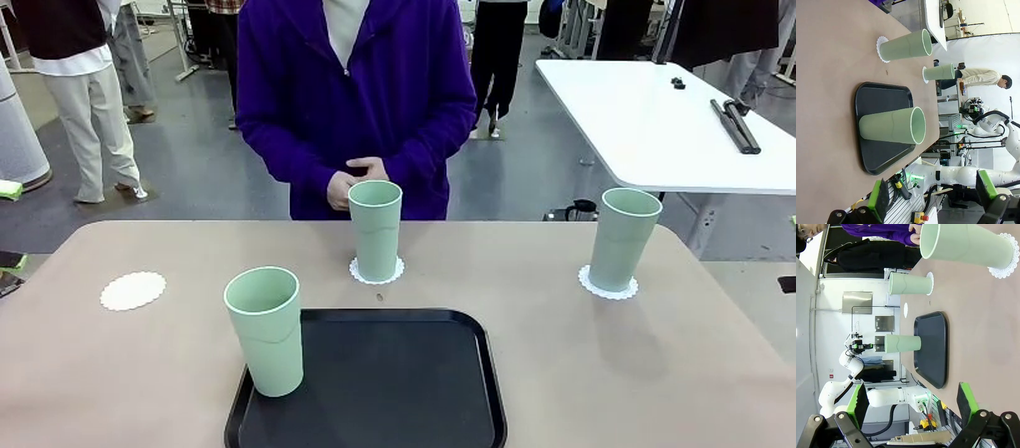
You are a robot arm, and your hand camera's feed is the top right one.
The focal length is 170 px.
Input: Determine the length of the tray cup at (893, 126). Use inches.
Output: 6.8 in
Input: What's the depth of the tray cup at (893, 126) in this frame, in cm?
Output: 36.3 cm
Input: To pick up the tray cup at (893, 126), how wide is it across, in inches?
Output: 2.9 in
